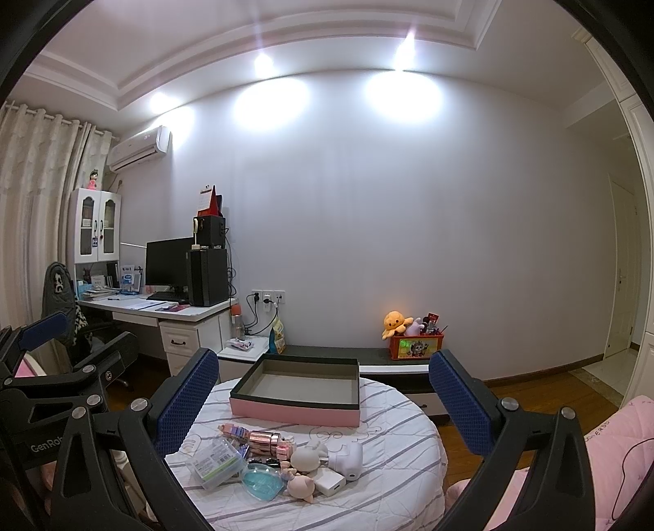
The distance from the camera to the point at column 285, row 185 comes out to 1.65 m.
The distance from the camera to the point at column 139, row 194 is 1.85 m.
Measured from the camera, the point at column 221, row 160 is 1.70 m away.
